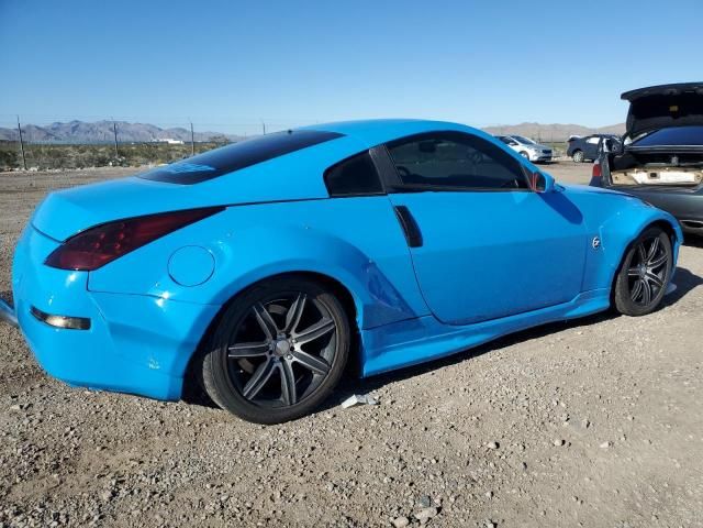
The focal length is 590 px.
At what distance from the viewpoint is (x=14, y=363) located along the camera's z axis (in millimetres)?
3443

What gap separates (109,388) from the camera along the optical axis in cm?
253

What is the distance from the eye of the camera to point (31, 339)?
261 centimetres

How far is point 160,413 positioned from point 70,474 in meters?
0.57

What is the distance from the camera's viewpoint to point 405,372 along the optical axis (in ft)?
11.1

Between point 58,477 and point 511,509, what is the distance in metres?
1.78

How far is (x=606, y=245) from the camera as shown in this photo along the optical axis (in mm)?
3898

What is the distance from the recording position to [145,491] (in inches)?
89.8

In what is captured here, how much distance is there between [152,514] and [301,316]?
1048mm

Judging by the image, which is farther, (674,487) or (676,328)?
(676,328)

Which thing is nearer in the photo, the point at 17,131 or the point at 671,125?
the point at 671,125

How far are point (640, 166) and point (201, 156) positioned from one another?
5.72m

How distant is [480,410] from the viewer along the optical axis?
9.63ft

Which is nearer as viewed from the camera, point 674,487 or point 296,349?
point 674,487

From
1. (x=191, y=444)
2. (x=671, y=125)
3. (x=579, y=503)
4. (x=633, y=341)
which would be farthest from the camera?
(x=671, y=125)

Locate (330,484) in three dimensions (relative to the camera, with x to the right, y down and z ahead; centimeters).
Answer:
(-9, 88, 233)

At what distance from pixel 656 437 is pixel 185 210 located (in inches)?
93.1

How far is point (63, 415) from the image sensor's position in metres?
2.88

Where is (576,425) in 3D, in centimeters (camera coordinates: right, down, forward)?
(107, 77, 280)

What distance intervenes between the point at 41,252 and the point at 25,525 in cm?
108

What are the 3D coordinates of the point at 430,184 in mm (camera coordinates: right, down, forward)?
(431, -437, 3223)

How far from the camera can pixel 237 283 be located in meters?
2.50

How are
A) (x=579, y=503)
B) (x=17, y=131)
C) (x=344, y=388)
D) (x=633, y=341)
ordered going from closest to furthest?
(x=579, y=503)
(x=344, y=388)
(x=633, y=341)
(x=17, y=131)
